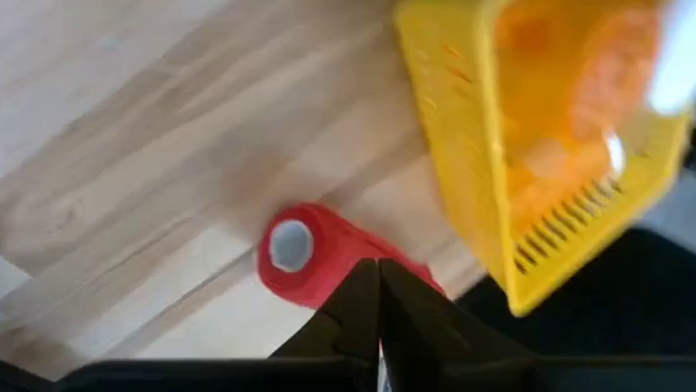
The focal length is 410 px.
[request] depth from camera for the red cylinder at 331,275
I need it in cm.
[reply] 15.1 cm from the camera.
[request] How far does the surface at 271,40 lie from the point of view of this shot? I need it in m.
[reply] 0.128 m, roughly.
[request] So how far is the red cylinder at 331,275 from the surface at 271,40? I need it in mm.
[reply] Around 84 mm, point to point.
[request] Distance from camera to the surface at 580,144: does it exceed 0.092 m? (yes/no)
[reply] yes
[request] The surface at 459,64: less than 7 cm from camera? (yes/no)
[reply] no
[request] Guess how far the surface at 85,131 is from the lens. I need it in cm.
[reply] About 11.3 cm.
